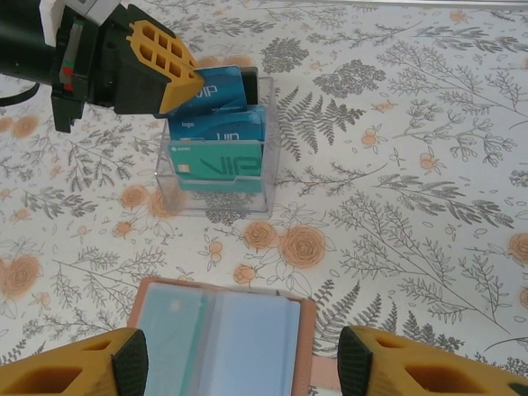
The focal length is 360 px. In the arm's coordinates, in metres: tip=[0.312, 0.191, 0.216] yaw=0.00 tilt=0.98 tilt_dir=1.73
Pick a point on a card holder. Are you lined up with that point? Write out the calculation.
Card holder: pixel (306, 361)
Going straight down, the gripper lands at: (302, 386)
Gap right in the picture: about 0.004 m
Gap up in the picture: about 0.018 m
Picture right, in the arm's axes = (cos(yaw), sin(yaw)) = (cos(0.00), sin(0.00)) = (1.000, 0.000)
Picture up, in the arm's axes = (-sin(yaw), cos(yaw)) = (0.000, 1.000)
Move = gap right * picture right + gap up * picture up = 0.004 * (1.000, 0.000) + 0.018 * (0.000, 1.000) = (0.004, 0.018) m
New position = tip + move = (0.312, 0.191) + (0.004, 0.018) = (0.316, 0.209) m
Distance to move = sqrt(0.004^2 + 0.018^2) = 0.018 m
Lined up (within 0.02 m)? 0.018 < 0.02, so yes
